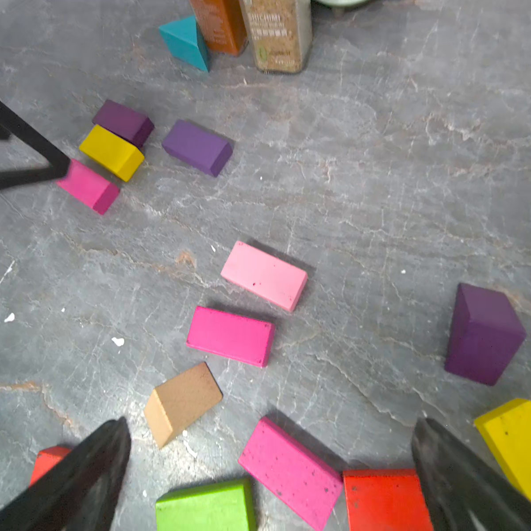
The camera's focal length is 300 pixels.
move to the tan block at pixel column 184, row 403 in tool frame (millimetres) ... left 59; down 79; forward 77
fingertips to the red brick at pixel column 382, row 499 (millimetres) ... right 63; down 99; forward 33
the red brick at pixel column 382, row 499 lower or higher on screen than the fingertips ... lower
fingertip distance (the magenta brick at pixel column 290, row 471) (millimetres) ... 110
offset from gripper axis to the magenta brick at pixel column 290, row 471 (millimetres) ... right 11; down 98
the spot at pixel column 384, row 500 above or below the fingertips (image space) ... below
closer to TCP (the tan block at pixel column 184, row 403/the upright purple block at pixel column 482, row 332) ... tan block
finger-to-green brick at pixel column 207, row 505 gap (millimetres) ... 132
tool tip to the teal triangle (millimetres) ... 332
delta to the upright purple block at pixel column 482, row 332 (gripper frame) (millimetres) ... right 123; down 23; forward 77
